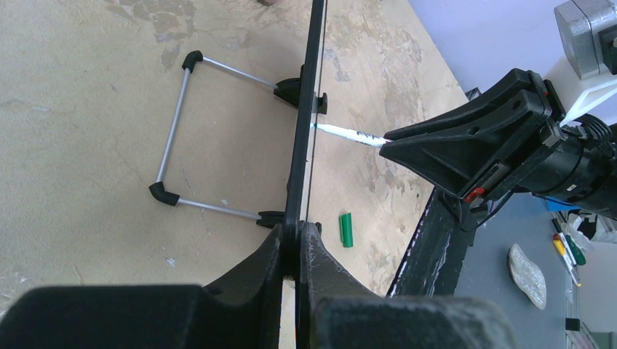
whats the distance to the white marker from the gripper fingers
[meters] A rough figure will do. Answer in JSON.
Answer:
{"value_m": 0.16}
